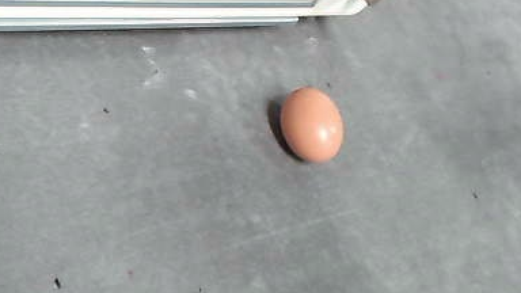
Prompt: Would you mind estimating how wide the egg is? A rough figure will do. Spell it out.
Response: Forty-five millimetres

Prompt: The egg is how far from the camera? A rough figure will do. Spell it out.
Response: Four hundred fifty-one millimetres

